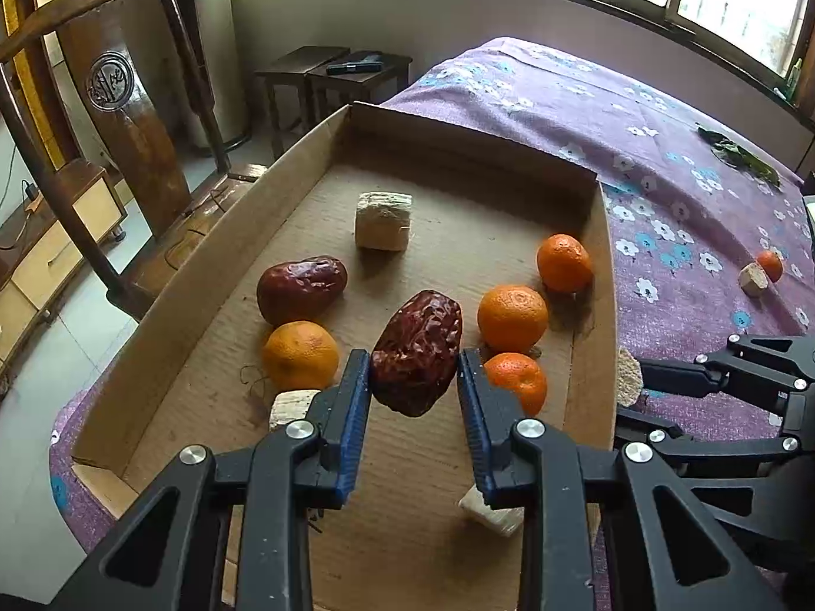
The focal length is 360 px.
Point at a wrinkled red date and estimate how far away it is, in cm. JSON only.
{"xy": [414, 358], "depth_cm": 10.7}
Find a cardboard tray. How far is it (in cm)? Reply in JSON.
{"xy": [398, 560], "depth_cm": 11.3}
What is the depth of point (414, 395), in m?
0.106
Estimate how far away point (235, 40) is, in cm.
136.7
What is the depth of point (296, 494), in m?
0.061
